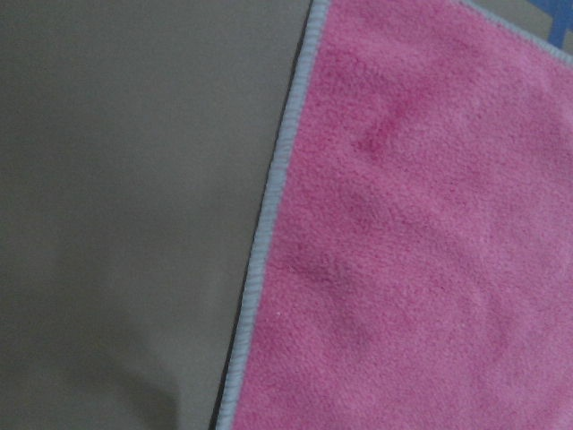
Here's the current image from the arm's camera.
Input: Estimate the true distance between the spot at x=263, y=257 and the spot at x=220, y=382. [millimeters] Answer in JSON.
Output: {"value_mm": 50}
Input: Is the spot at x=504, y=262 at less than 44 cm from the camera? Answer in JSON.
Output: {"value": true}
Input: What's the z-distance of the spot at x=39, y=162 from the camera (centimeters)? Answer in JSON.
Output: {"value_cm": 13.1}
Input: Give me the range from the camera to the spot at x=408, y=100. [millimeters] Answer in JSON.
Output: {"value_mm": 171}
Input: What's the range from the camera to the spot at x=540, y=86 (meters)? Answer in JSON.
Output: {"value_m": 0.194}
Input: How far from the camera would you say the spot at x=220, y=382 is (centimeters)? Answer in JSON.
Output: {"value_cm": 15.7}
